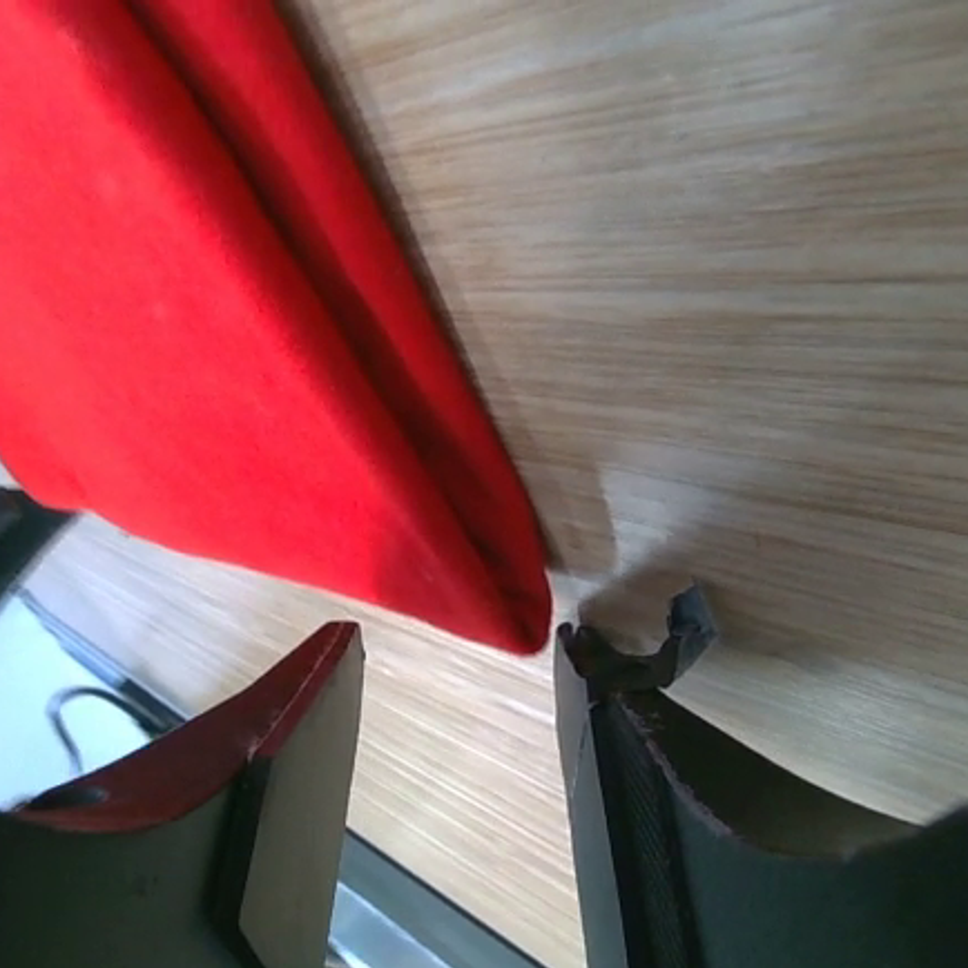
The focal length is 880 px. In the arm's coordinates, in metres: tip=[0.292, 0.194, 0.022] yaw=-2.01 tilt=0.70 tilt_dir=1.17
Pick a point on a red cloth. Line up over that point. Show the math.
Red cloth: at (105, 206)
Going straight down, the gripper lands at: (459, 638)
Gap right in the picture ~ -0.071 m
Gap up in the picture ~ 0.054 m
Picture right, in the arm's axes = (cos(yaw), sin(yaw)) = (cos(-2.01), sin(-2.01)) = (-0.425, -0.905)
Picture up, in the arm's axes = (-sin(yaw), cos(yaw)) = (0.905, -0.425)
Move = gap right * picture right + gap up * picture up = -0.071 * (-0.425, -0.905) + 0.054 * (0.905, -0.425) = (0.079, 0.041) m
Target = tip + move = (0.292, 0.194) + (0.079, 0.041) = (0.371, 0.235) m
Length of the move = sqrt(0.079**2 + 0.041**2) = 0.089 m
Lined up to begin with (within 0.02 m)? 0.089 >= 0.02, so no
